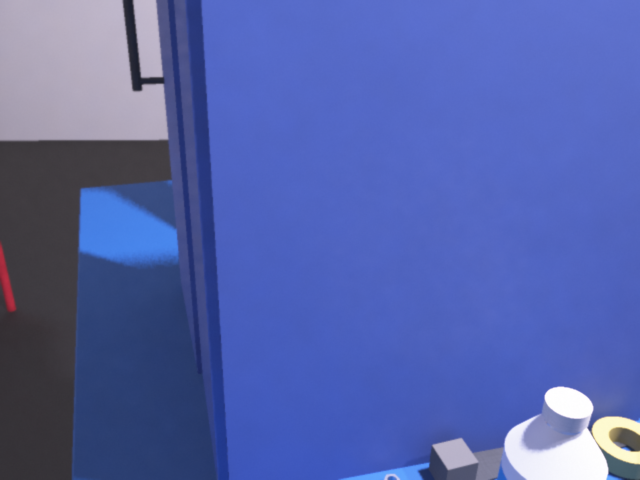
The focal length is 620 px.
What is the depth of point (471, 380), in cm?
54.4
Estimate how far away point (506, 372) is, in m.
0.551
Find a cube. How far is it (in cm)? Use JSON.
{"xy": [452, 461], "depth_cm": 53.8}
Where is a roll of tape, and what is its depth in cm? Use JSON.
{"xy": [611, 452], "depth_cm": 56.6}
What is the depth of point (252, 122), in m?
0.394
